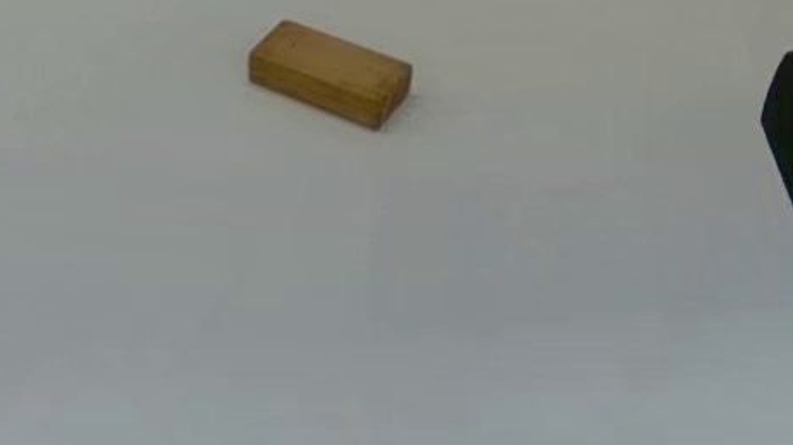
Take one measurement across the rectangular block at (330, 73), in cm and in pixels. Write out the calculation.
Real span ≈ 6.4 cm
Opposite edges: (257, 44), (403, 102)
Span in the image = √((403 - 257)² + (102 - 44)²) = 157 px
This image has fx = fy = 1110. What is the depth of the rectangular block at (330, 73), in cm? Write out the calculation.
Depth = focal length × real span / span in the image = 1110 × 6.4 / 157 = 45.2 cm
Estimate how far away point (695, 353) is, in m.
0.340
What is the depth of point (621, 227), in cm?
38.4
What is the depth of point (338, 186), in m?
0.402
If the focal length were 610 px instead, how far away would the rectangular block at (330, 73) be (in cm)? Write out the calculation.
Depth = focal length × real span / span in the image = 610 × 6.4 / 157 = 24.9 cm
